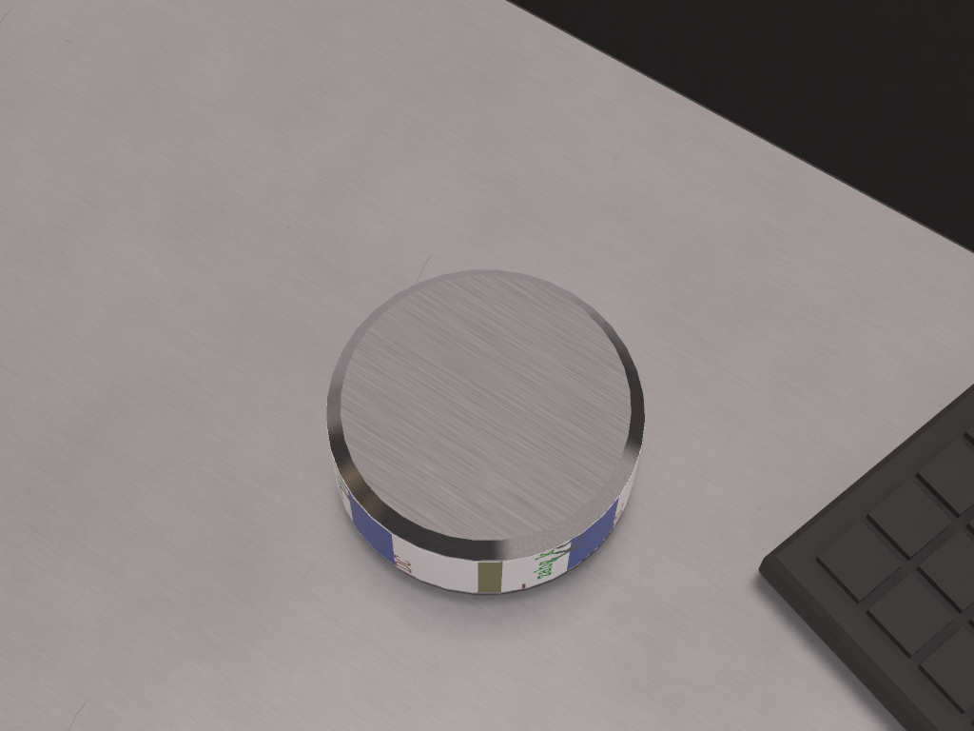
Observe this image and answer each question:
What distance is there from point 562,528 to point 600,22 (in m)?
0.665

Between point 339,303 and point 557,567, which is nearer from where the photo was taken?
point 557,567

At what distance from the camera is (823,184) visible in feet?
1.739

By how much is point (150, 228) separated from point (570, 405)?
147mm

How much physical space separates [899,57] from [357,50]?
0.462 meters

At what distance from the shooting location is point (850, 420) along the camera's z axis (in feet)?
1.628

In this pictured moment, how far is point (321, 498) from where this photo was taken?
48.4 cm

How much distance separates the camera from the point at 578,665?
1.523ft

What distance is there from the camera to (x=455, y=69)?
547mm

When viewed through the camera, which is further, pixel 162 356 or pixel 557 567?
pixel 162 356

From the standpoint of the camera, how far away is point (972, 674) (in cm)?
44.7

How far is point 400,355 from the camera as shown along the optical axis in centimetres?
46.5

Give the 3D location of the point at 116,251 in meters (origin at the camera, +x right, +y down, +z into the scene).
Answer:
(-0.111, -0.034, 0.517)

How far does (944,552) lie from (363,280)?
0.600 feet

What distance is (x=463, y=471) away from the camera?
45.0cm

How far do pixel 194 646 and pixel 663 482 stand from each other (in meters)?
0.137

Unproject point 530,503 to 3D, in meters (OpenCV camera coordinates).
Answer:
(0.011, 0.035, 0.447)

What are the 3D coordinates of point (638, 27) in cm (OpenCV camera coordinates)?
(9.1, -20.3, 104.0)

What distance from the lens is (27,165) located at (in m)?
0.530

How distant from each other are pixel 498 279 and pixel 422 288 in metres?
0.021

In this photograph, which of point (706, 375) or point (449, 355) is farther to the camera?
point (706, 375)
